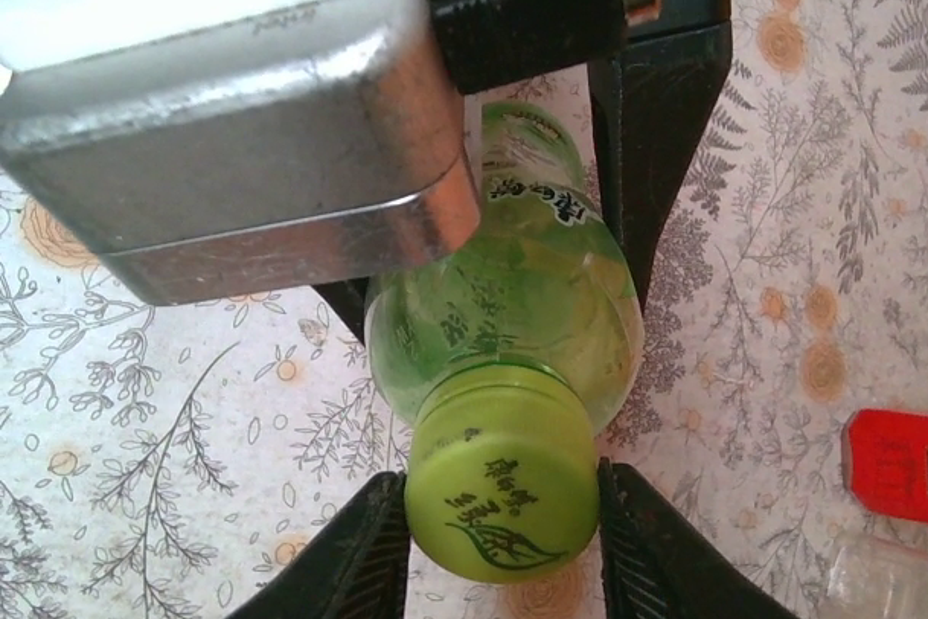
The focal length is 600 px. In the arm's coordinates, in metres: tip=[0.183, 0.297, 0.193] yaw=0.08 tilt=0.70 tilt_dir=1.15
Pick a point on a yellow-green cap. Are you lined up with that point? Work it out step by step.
Yellow-green cap: pixel (502, 496)
Where the gripper would land, going straight down: (502, 494)
Offset right in the picture ~ -0.003 m
Offset up in the picture ~ 0.001 m
Picture right, in the arm's axes = (cos(yaw), sin(yaw)) = (cos(0.08), sin(0.08)) = (0.997, 0.080)
Picture up, in the arm's axes = (-sin(yaw), cos(yaw)) = (-0.080, 0.997)
Move = offset right * picture right + offset up * picture up = -0.003 * (0.997, 0.080) + 0.001 * (-0.080, 0.997) = (-0.003, 0.001) m
New position = tip + move = (0.183, 0.297) + (-0.003, 0.001) = (0.180, 0.298) m
Length of the move = sqrt((-0.003)**2 + 0.001**2) = 0.003 m
Lined up (within 0.02 m)? 0.003 < 0.02, so yes
